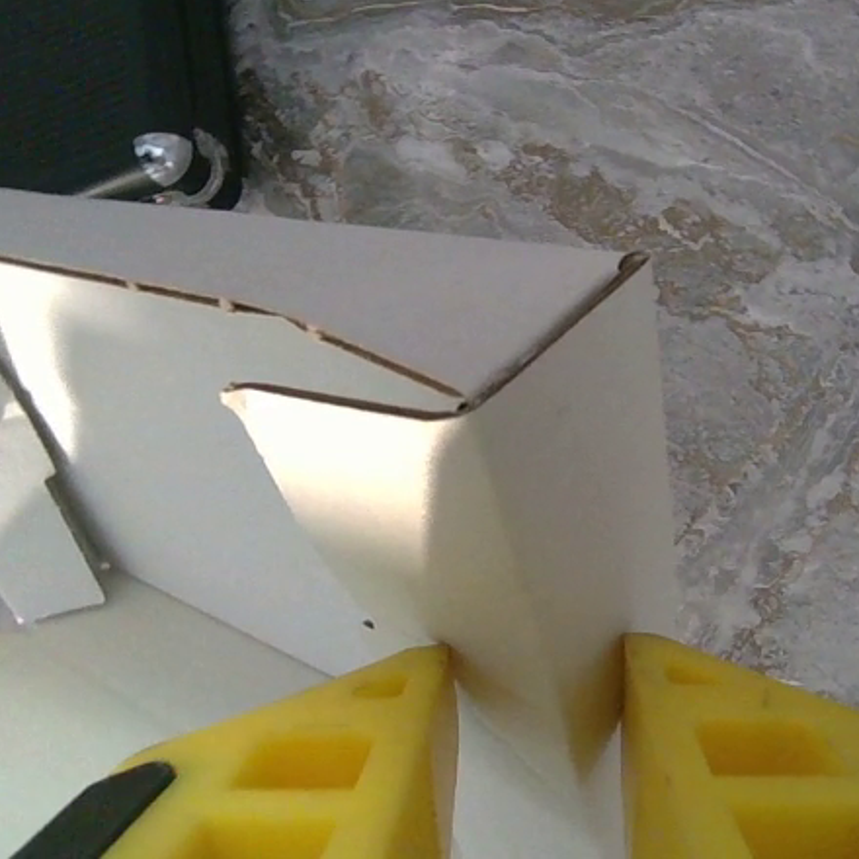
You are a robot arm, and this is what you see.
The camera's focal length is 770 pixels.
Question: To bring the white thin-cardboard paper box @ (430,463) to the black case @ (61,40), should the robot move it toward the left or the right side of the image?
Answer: left

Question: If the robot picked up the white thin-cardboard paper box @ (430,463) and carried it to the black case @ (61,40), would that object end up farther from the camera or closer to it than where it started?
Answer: farther

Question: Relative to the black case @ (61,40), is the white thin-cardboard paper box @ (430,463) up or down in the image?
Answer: down

